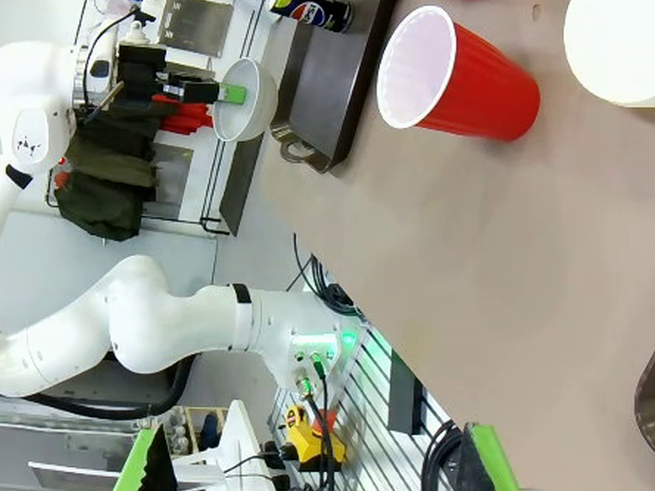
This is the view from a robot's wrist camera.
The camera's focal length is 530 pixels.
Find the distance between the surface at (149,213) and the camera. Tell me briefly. I'd estimate 3797 millimeters.
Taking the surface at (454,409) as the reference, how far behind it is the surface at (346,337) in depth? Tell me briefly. About 451 millimeters further away.
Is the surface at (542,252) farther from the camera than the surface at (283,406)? no
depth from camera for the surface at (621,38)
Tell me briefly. Close to 281 millimeters.
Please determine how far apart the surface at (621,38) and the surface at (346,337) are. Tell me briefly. About 697 millimeters apart.
